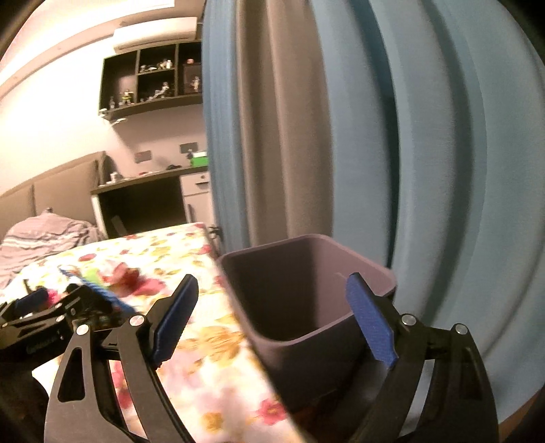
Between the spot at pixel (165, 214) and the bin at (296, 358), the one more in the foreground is the bin at (296, 358).
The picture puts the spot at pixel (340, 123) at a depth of 311 mm.
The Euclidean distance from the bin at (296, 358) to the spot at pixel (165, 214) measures 1580 mm.
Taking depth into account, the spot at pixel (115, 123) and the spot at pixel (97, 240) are 1004 mm apart.
